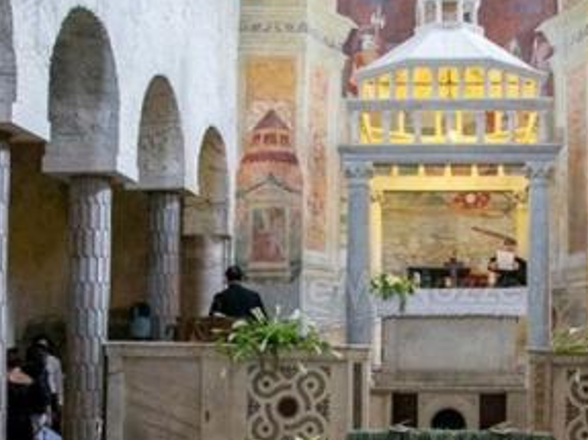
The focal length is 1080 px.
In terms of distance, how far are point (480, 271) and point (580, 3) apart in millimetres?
4966

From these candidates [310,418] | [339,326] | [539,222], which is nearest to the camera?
[310,418]

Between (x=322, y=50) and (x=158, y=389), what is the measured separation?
9448 millimetres

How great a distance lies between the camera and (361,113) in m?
17.0

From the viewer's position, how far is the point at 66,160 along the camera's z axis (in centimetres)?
1121

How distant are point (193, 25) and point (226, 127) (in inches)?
106

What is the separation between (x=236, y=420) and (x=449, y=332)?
2.57m

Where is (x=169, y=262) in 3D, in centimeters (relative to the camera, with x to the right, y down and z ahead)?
(-164, 59, 1460)

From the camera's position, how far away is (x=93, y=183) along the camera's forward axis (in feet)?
37.1

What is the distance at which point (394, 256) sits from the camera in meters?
22.7

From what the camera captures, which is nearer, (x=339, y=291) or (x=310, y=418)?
(x=310, y=418)

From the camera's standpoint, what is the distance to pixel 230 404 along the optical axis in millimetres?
11145

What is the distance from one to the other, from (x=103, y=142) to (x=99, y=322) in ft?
5.99

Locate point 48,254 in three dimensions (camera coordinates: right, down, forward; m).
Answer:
(-4.06, 0.61, 18.49)

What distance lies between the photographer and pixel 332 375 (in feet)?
35.8

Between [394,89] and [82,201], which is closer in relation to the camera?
[82,201]

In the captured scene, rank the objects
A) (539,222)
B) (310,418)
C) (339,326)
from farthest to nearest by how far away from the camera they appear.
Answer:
(339,326)
(539,222)
(310,418)

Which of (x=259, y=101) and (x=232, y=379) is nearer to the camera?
(x=232, y=379)

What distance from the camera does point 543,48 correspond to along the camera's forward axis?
20.0 metres

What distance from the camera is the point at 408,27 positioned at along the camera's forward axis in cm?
2099

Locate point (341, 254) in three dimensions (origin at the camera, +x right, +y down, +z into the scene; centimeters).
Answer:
(85, 63, 1917)

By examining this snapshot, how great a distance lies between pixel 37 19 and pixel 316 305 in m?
10.2

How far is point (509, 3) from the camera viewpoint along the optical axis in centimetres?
2051
